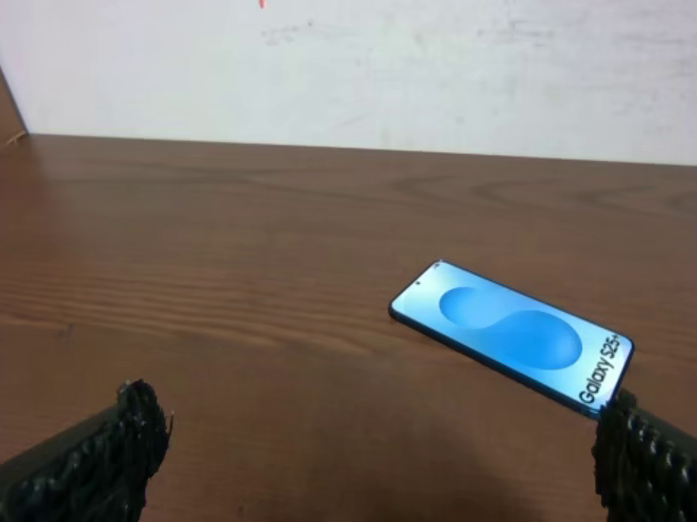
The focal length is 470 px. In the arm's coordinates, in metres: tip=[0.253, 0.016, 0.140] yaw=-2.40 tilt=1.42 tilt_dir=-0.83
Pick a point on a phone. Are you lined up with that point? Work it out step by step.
Phone: at (565, 355)
Where the gripper would land, going straight down: below the image
Offset right in the image ≈ 0.125 m
Offset up in the image ≈ 0.160 m
Image right, in the arm's axes = (cos(yaw), sin(yaw)) = (cos(-2.40), sin(-2.40)) = (-0.737, -0.675)
Image up, in the arm's axes = (-sin(yaw), cos(yaw)) = (0.675, -0.737)
Move = offset right × image right + offset up × image up = 0.125 × (-0.737, -0.675) + 0.160 × (0.675, -0.737) = (0.016, -0.202) m
Target = tip + move = (0.253, 0.016) + (0.016, -0.202) = (0.269, -0.186) m
Distance to move = √(0.016² + (-0.202)²) = 0.203 m
Lined up (within 0.02 m)? 0.203 ≥ 0.02, so no
